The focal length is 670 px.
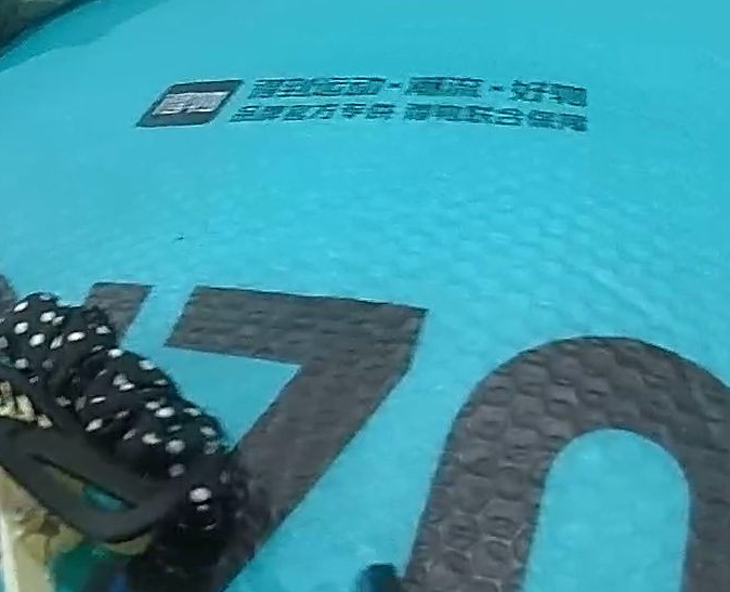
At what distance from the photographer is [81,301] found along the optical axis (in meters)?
0.204

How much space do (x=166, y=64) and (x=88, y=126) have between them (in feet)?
0.189

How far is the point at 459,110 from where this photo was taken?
23.8 centimetres

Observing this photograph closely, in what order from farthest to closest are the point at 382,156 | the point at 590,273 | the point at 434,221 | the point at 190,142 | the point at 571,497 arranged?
1. the point at 190,142
2. the point at 382,156
3. the point at 434,221
4. the point at 590,273
5. the point at 571,497

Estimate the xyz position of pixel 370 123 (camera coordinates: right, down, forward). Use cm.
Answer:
(0.4, -6.4, 24.1)

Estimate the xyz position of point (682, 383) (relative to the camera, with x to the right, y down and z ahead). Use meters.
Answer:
(0.077, 0.018, 0.147)

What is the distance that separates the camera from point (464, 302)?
0.174 meters

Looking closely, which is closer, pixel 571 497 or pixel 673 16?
pixel 571 497

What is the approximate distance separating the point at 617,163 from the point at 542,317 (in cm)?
7.2

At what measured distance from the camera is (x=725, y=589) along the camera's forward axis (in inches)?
4.41

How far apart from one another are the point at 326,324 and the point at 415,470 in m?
0.050

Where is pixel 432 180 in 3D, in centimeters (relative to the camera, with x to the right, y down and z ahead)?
(2.2, -3.7, 21.1)

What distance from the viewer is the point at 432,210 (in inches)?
7.93

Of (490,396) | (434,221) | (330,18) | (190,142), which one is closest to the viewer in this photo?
(490,396)

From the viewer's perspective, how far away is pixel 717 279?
0.545 feet

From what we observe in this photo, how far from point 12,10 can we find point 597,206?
1.505 feet

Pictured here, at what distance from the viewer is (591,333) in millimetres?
161

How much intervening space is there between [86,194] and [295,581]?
0.607 feet

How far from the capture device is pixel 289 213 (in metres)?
0.213

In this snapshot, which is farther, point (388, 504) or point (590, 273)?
point (590, 273)

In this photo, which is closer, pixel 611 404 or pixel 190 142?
pixel 611 404

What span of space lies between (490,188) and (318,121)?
0.078m

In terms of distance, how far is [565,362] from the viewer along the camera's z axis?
15.6 centimetres
